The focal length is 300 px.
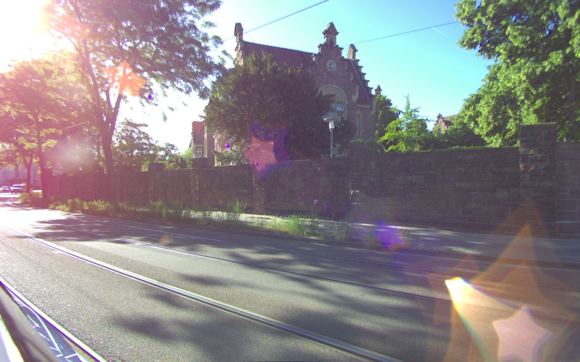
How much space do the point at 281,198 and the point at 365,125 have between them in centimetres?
2792

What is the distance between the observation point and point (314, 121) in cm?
1758

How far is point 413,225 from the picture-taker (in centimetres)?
930

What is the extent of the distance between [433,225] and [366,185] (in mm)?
2381

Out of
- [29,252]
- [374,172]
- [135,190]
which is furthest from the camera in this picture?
[135,190]

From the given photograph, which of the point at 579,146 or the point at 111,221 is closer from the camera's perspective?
the point at 579,146

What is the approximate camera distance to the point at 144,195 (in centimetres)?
2000

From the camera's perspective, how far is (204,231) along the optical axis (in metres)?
10.1

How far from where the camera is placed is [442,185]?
8902 millimetres

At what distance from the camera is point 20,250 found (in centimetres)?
714

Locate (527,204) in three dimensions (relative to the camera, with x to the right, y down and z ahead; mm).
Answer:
(6130, 602, 7631)

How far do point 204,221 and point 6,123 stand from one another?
36035 mm

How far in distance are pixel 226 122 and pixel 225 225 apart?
1171cm

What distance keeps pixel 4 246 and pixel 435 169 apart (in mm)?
11820

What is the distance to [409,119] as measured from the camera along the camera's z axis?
44.4 m

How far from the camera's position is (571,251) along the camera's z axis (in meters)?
5.99

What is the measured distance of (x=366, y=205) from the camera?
10.3m

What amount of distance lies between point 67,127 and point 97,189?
1749cm

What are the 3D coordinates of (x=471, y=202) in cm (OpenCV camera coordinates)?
(519, 61, 841)

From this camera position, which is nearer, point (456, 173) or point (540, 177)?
point (540, 177)

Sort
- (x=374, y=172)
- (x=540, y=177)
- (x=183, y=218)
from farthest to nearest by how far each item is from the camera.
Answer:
(x=183, y=218)
(x=374, y=172)
(x=540, y=177)

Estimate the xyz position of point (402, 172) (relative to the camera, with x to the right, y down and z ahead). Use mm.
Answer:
(3736, -239, 9626)

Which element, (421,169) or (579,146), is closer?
(579,146)
